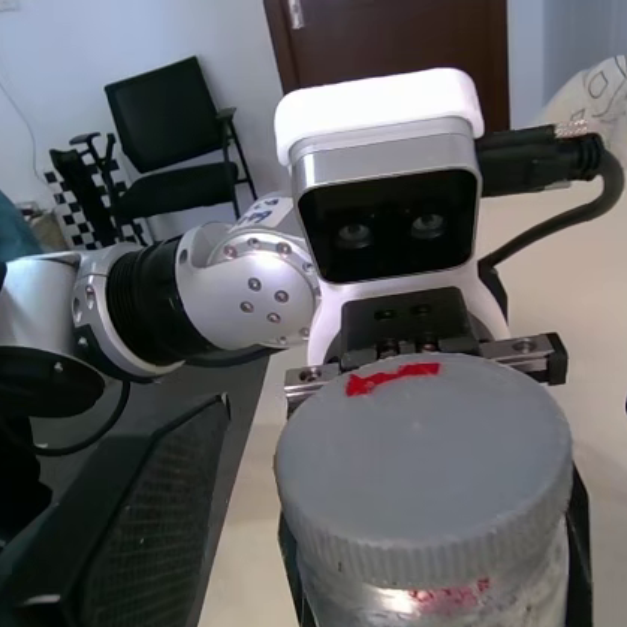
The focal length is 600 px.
How wide is the grey ribbed lid from the gripper's point of view in centimeters? Digits only.
4.3

How far from the camera would you say the grey ribbed lid is in centimeters? Digits only.
8.1

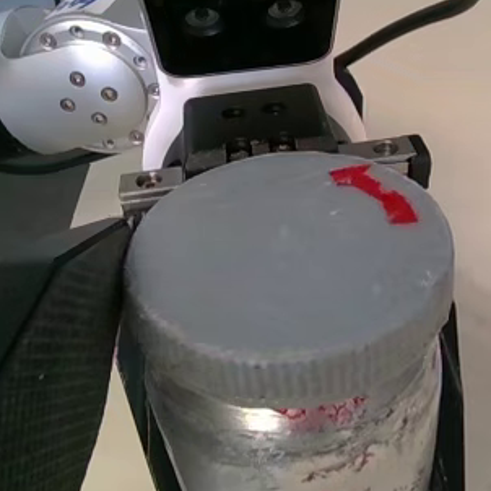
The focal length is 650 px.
How far from the camera would you say the grey ribbed lid is in centimeters? Digits only.
8.5

